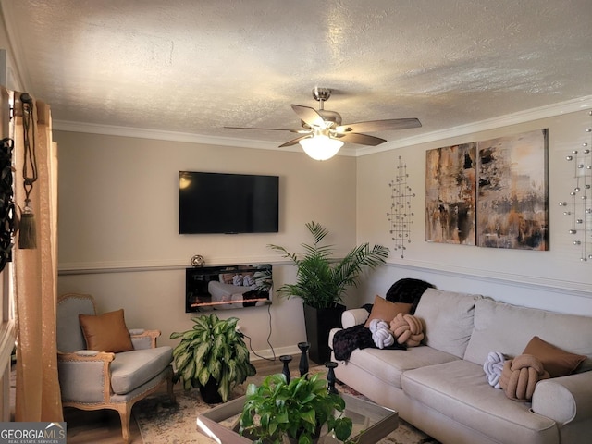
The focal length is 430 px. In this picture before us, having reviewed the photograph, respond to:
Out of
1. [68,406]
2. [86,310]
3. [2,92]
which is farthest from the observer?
[86,310]

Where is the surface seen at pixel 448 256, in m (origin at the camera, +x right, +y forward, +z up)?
(1.48, 4.20, -0.34)

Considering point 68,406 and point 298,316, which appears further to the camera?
point 298,316

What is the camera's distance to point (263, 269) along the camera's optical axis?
4.83 metres

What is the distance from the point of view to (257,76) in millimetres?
2641

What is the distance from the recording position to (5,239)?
4.91 ft

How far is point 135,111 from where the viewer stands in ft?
11.6

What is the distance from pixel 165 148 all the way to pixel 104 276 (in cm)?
138

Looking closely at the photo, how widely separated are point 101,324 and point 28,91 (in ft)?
6.18

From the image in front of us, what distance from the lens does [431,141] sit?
436 cm

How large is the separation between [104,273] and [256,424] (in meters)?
2.40

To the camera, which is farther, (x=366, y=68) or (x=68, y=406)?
(x=68, y=406)

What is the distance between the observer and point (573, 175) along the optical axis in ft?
10.5

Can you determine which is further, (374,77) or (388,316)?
(388,316)

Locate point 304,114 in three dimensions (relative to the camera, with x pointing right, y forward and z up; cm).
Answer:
(5, 248, 62)

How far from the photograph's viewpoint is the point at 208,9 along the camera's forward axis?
180 cm

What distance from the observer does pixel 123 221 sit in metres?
4.21

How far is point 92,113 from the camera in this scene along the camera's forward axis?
11.9 feet

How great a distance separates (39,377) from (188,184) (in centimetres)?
257

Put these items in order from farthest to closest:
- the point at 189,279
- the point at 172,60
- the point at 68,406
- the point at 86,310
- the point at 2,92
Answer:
the point at 189,279
the point at 86,310
the point at 68,406
the point at 172,60
the point at 2,92

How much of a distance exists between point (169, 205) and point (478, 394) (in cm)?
322

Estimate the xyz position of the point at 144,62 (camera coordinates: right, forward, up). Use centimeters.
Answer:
(-84, 240, 89)

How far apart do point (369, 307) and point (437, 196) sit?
132 centimetres
